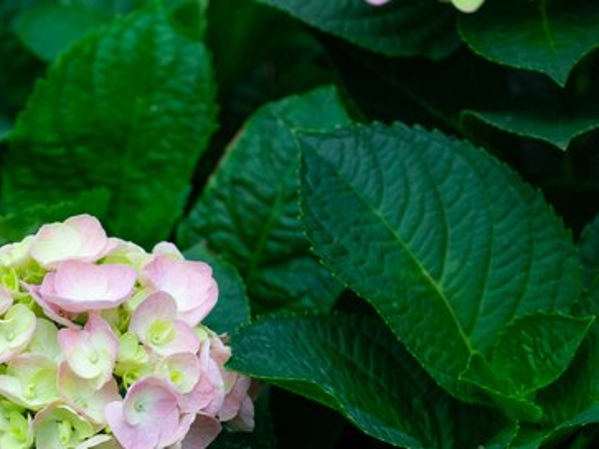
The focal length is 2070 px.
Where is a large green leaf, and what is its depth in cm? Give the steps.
Pixel: (448, 258)
Edges: (306, 136), (563, 370)
Span in the image = √((563 − 306)² + (370 − 136)²) = 348 px
Real span ≈ 13.9 cm
Depth = focal length × real span / span in the image = 2070 × 13.9 / 348 = 82.7 cm
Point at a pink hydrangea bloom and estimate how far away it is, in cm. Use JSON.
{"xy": [66, 377], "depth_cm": 72.9}
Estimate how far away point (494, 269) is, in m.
0.827
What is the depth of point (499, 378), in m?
0.801
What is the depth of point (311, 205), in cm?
81.2
